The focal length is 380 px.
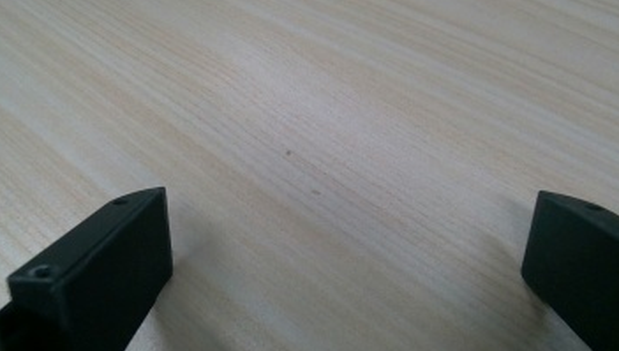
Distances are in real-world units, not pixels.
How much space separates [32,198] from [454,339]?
12.1 centimetres

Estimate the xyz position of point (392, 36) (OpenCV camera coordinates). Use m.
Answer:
(0.030, -0.050, 0.138)

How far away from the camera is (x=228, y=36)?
13.8cm

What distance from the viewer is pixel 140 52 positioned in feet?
0.441

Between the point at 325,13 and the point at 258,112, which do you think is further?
the point at 325,13

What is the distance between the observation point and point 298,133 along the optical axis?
119mm

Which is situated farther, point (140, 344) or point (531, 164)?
point (531, 164)

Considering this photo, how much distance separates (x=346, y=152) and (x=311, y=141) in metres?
0.011

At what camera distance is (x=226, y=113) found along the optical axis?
123 millimetres

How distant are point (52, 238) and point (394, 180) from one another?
97mm

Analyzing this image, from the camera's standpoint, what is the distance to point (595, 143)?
0.118 metres

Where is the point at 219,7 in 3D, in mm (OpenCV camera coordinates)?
(-34, -64, 145)

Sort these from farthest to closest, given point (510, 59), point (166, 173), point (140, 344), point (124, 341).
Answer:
point (510, 59), point (166, 173), point (140, 344), point (124, 341)

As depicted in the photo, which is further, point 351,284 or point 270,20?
point 270,20

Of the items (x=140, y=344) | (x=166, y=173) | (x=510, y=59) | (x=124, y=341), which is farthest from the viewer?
(x=510, y=59)

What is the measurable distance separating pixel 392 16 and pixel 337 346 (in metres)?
0.115

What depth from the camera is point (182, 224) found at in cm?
10.6

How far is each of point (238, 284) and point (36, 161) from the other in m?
0.074

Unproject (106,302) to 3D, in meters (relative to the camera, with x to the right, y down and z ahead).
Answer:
(-0.033, 0.021, 0.062)

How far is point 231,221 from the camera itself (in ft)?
0.349

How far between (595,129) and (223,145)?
0.117m

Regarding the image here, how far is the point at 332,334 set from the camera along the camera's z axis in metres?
0.094

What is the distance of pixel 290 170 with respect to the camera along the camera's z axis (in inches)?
4.48
